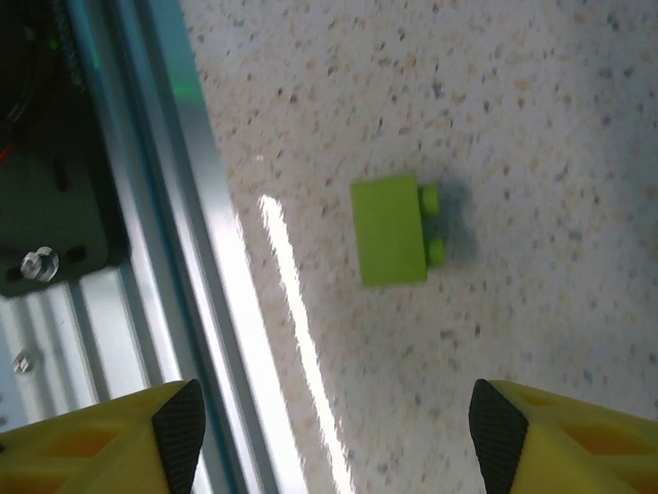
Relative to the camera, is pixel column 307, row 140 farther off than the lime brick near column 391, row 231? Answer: yep
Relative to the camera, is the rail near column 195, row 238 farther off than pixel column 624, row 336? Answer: yep
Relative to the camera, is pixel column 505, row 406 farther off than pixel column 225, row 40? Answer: nope
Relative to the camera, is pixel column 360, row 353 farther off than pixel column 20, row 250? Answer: nope
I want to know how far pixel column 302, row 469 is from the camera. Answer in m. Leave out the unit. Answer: 0.161
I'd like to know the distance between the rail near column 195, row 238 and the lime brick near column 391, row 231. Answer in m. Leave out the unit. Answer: 0.090
